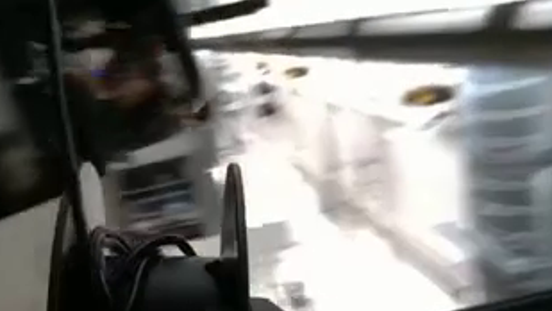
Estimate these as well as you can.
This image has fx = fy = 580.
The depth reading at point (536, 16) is 1.80 m.
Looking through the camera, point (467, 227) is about 3.10 m away.
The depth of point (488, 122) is 2.78 m.
